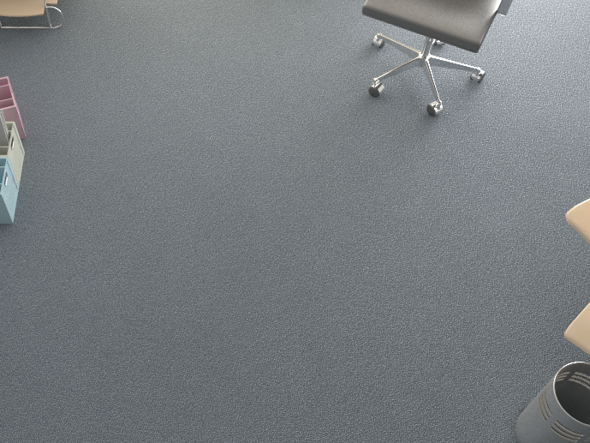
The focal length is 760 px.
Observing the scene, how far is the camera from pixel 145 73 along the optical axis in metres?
3.49

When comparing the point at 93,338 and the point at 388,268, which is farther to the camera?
the point at 388,268

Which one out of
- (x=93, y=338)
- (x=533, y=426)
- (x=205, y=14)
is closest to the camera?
(x=533, y=426)

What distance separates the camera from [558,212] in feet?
10.5

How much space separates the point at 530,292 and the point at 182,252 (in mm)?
1347

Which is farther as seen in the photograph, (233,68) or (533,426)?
(233,68)

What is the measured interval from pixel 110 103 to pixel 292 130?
32.6 inches

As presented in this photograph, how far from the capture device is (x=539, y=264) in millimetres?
3045

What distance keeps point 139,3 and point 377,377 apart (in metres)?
2.22

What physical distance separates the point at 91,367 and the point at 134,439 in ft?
1.03

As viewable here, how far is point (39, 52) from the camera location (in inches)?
139

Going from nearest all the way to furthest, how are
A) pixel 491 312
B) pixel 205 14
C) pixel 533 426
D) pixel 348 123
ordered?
pixel 533 426 → pixel 491 312 → pixel 348 123 → pixel 205 14

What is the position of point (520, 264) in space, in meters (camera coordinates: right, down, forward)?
(0.88, 0.17, 3.04)

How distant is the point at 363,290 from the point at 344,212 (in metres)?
0.37

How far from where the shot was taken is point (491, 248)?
3.07 meters

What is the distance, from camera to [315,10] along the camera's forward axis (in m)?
3.82

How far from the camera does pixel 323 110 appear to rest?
3.44m

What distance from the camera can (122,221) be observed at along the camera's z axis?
9.88ft

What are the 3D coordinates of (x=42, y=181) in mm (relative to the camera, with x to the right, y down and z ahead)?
(-1048, -167, 3094)

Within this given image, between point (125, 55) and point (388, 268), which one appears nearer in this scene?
point (388, 268)

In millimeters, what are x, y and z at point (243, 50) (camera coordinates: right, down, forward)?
(-246, -813, 3623)

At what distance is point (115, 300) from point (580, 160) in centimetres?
206

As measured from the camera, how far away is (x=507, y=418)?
8.74ft
